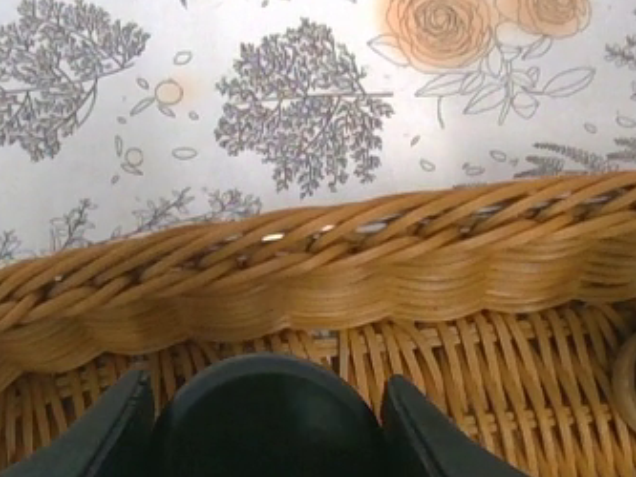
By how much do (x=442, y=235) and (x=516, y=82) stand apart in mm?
104

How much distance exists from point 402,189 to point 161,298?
0.104m

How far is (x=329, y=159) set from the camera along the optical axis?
0.908ft

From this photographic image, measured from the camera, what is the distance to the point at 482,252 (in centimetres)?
21.6

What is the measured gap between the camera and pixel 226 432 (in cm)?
12.8

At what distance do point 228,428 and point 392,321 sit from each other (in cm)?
12.8

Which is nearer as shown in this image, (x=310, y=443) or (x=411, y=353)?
(x=310, y=443)

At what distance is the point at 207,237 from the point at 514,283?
0.092 m

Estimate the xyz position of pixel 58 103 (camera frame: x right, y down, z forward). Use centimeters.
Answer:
(-8.7, -4.5, 27.4)

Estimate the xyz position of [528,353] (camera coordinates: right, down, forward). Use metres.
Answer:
(0.064, 0.036, 0.252)

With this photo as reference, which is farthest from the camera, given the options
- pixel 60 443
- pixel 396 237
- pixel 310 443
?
pixel 396 237

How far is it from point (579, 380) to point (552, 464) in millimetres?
27

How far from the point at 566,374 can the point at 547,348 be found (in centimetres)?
1.0

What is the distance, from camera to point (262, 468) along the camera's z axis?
127 millimetres

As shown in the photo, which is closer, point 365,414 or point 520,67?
point 365,414

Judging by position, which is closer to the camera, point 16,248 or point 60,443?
point 60,443

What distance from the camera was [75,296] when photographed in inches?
7.65

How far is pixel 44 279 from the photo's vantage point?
0.194 m

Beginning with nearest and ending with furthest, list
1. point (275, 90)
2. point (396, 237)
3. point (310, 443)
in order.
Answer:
point (310, 443)
point (396, 237)
point (275, 90)

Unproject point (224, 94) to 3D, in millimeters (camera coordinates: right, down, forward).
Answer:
(-32, -48, 280)

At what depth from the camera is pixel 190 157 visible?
0.273 m

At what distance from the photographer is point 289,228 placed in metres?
0.203

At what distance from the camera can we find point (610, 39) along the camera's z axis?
0.300 meters
